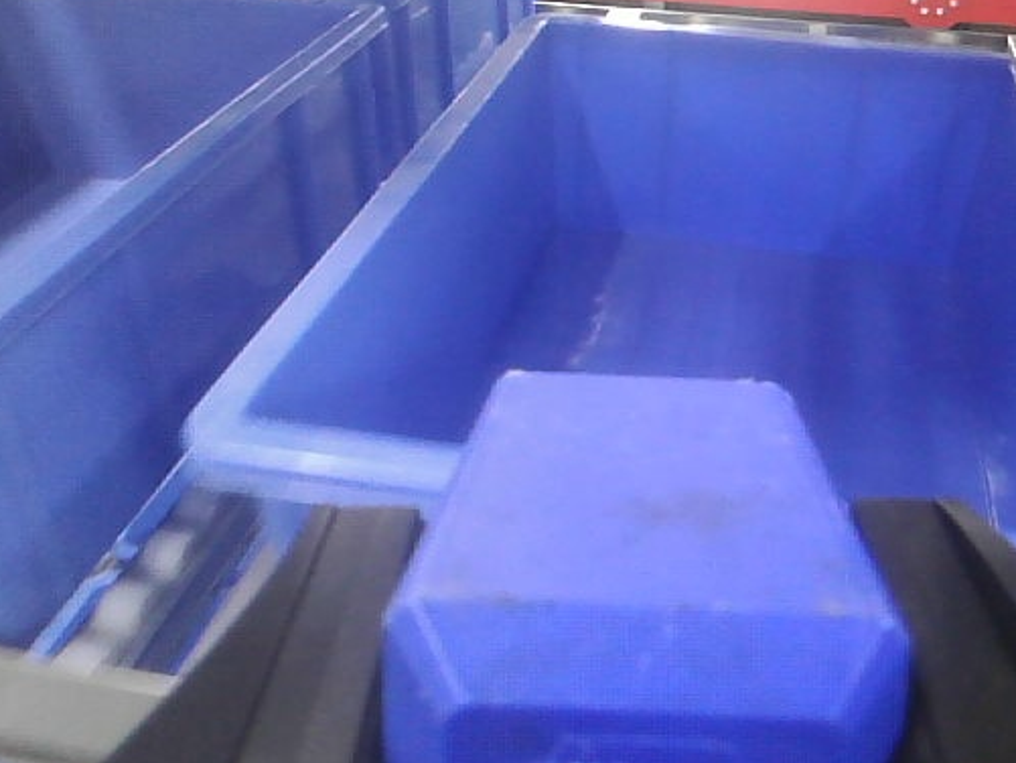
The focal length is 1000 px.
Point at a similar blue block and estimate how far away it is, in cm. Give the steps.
Pixel: (641, 623)
Endpoints: (396, 595), (885, 595)
Apparent size = 885 − 396 = 489 px
True size ≈ 3.8 cm
Depth = focal length × true size / apparent size = 1000 × 3.8 / 489 = 7.8 cm
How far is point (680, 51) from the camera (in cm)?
70.6
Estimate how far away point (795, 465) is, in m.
0.096
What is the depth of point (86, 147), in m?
0.821
